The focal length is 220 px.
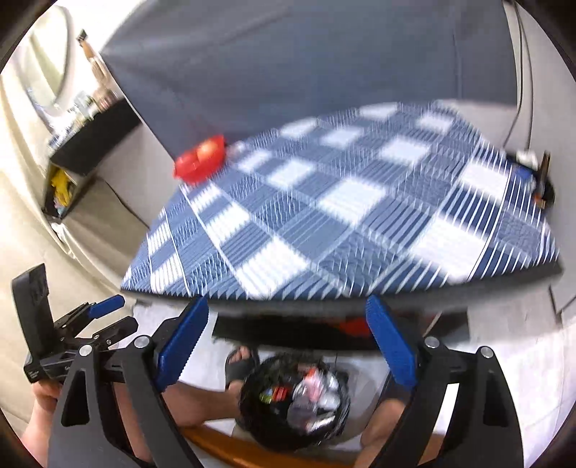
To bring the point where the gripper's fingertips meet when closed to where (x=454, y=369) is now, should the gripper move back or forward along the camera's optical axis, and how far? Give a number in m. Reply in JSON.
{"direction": "back", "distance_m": 0.075}

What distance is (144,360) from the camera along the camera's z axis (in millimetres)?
60

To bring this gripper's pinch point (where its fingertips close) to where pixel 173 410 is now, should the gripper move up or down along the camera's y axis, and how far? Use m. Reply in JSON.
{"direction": "down", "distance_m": 0.313}

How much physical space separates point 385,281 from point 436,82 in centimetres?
60.6

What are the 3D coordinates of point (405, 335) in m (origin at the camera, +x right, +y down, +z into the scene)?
(0.050, 0.040, 0.076)

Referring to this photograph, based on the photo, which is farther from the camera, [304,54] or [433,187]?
[304,54]

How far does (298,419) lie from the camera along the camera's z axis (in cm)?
41.4

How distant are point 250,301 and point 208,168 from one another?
0.481 metres

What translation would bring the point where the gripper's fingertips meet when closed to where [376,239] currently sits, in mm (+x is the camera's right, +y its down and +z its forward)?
(116, -37, 139)

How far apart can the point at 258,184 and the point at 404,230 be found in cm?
32.5

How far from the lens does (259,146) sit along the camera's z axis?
0.624 metres

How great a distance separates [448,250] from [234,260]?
30.7 centimetres

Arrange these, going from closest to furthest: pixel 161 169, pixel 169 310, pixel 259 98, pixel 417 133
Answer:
pixel 417 133, pixel 259 98, pixel 161 169, pixel 169 310

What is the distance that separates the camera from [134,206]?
1107mm

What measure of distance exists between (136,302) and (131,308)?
60 mm

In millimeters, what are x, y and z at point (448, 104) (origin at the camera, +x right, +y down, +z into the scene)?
(464, -384, 411)

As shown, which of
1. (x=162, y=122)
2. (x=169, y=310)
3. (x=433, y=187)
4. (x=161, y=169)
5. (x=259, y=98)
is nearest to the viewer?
(x=433, y=187)

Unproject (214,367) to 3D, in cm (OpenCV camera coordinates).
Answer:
(-27.4, 49.1, 71.6)

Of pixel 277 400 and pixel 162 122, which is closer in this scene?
pixel 277 400

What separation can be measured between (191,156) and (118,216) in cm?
79.7

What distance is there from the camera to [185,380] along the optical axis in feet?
2.354

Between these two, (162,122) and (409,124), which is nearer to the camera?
(409,124)

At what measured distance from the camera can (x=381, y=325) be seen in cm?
9.4

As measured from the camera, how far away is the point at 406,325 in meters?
0.082

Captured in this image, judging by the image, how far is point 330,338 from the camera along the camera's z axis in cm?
58.1

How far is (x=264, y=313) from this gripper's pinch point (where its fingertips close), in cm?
16.3

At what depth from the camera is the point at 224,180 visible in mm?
573
